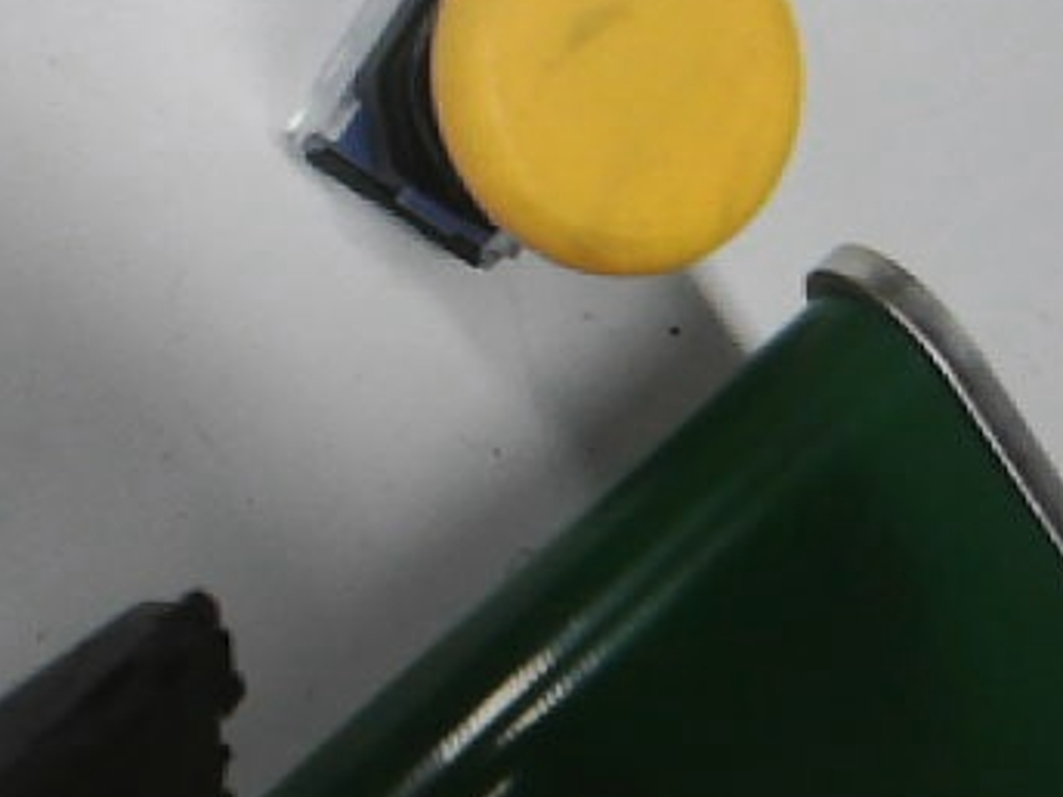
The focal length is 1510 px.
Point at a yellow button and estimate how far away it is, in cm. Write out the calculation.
Position in the image: (616, 38)
Edges: (434, 75), (798, 75)
Size in the image = 798 − 434 = 364 px
Actual size ≈ 3.7 cm
Depth = focal length × actual size ÷ size in the image = 1510 × 3.7 ÷ 364 = 15.3 cm
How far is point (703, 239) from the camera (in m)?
0.153
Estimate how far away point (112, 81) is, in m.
0.195
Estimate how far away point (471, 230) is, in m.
0.190
